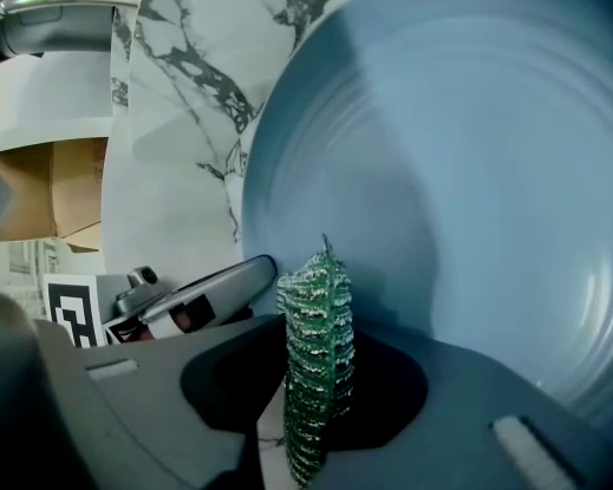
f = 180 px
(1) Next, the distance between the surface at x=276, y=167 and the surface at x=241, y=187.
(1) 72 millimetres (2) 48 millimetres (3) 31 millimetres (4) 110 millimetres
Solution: (4)
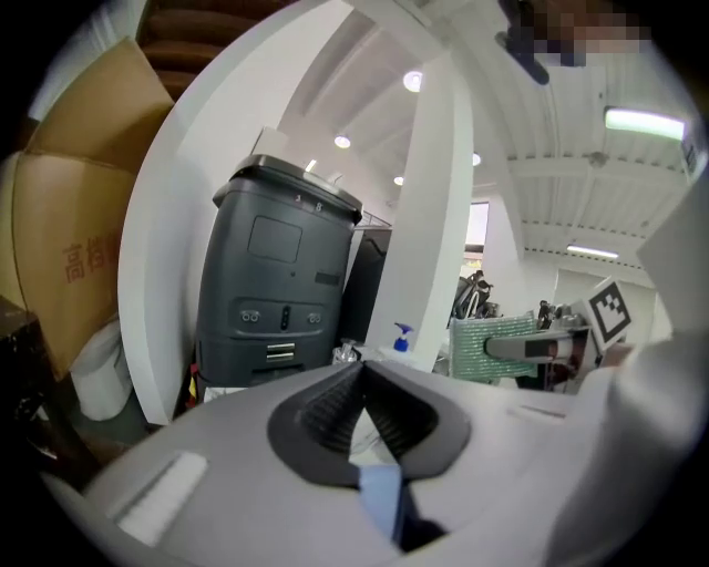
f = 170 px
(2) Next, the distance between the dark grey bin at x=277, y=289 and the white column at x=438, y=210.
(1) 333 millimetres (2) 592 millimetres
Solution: (2)
